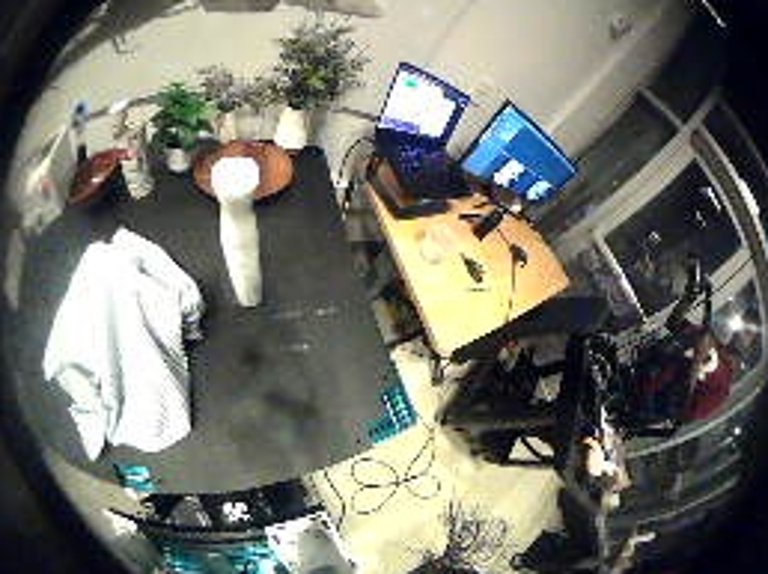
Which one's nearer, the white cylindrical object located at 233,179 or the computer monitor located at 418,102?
The white cylindrical object.
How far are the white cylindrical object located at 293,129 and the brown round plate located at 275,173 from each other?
Roughly 15.2 centimeters.
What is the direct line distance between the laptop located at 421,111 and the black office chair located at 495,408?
Roughly 150.3 centimeters.
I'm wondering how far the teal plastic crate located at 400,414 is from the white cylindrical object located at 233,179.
Roughly 46.1 centimeters.
